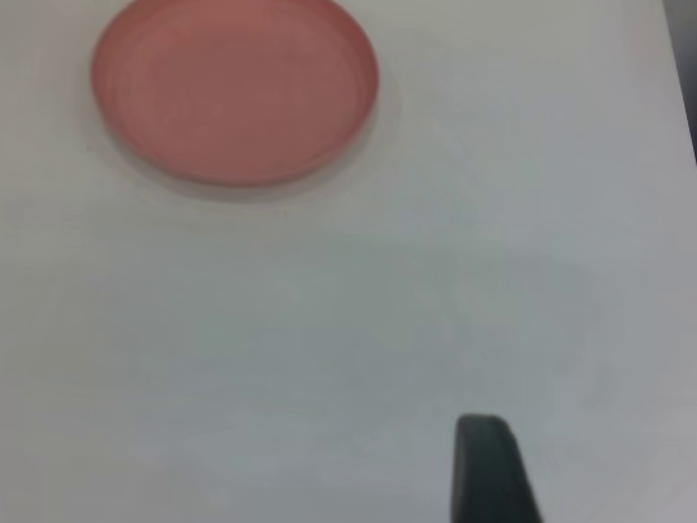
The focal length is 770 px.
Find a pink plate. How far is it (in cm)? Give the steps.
Location: (235, 78)
Edge pixels: (93, 79), (378, 79)
Apparent span = 378 - 93 = 285 px
True span ≈ 20.6 cm
Distance = focal length × true span / apparent span = 770 × 20.6 / 285 = 55.7 cm
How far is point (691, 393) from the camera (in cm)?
47.5
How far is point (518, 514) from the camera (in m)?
0.094
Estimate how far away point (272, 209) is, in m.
0.525
